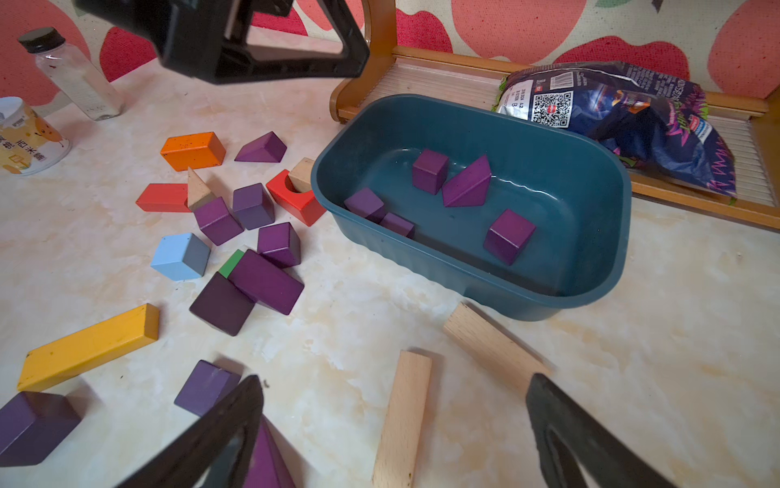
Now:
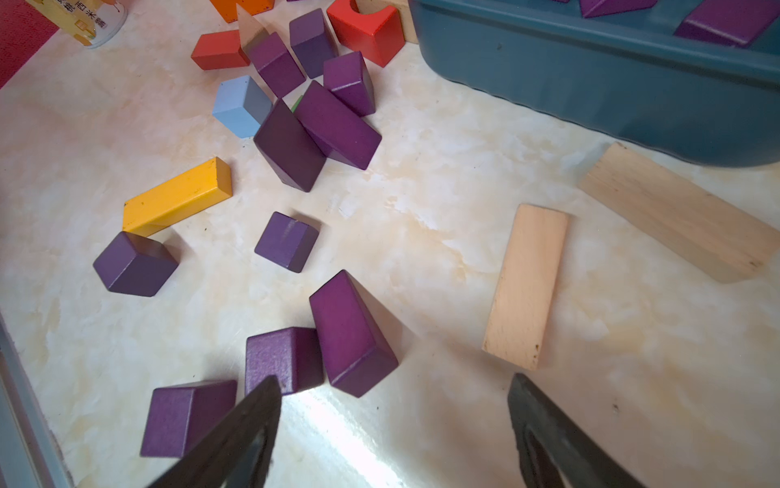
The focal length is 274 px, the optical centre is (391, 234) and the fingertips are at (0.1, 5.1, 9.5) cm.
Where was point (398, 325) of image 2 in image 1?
[305, 466]
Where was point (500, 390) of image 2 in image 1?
out of view
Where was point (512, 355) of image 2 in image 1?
[392, 485]
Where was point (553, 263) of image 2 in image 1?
[422, 399]
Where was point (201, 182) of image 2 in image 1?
[126, 330]
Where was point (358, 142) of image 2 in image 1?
[283, 293]
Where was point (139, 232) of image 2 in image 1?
[40, 387]
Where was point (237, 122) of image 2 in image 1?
[173, 271]
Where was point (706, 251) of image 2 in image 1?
[513, 384]
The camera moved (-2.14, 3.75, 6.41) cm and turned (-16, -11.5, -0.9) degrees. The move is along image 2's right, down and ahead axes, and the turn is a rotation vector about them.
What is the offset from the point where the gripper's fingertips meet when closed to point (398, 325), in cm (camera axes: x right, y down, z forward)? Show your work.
Match in image 1: (305, 466)
Lens distortion: small
Without the rotation = (305, 466) rotated by (16, 11.5, 0.9) degrees = (369, 351)
Shift in x = 369 - 398 = -29 px
Pixels from centre = 369 - 391 = -22 px
Depth = (focal length · move right - pixels from centre · move ahead) / shift = (274 · (-2.14) - (-22) · 6.41) / (-29) = (-586.36 - (-141.02)) / (-29) = -445.34 / (-29) = 15.4 cm
Right of the camera ≈ 0.4 cm
Down from the camera ≈ 4.7 cm
From the fingertips = (right, down, depth) - fingertips = (0.4, 4.7, 15.4) - (0.1, 5.1, 9.5) = (0.3, -0.4, 5.9) cm
Would the fingertips close on that exact spot? no
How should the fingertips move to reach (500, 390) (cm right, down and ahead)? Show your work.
Match in image 1: out of view, so can't triangulate
Estimated depth ≈ 13.6 cm
Right of the camera ≈ 5.4 cm
Down from the camera ≈ 7.2 cm
From the fingertips = (right, down, depth) - fingertips = (5.4, 7.2, 13.6) - (0.1, 5.1, 9.5) = (5.3, 2.1, 4.1) cm
Would the fingertips close on that exact spot? no
